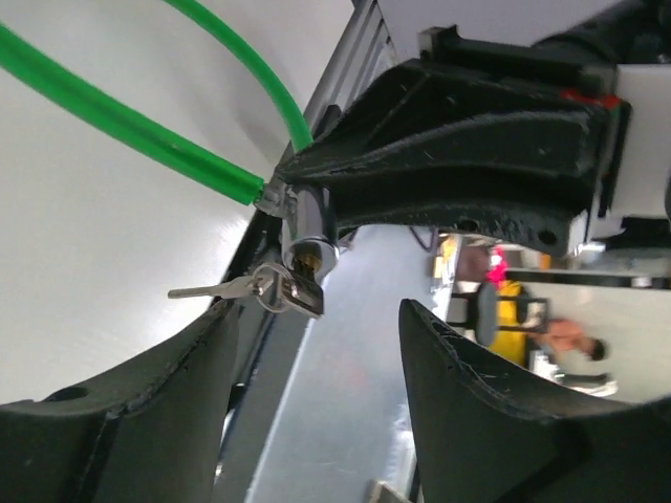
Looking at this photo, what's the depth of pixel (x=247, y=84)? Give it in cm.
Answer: 41.7 centimetres
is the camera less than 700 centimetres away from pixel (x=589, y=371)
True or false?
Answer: True
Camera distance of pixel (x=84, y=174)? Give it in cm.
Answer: 28.6 centimetres
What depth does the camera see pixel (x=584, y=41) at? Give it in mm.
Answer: 198 millimetres
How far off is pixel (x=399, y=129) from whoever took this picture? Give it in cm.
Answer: 19.9 centimetres
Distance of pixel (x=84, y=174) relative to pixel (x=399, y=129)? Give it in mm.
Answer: 209 millimetres
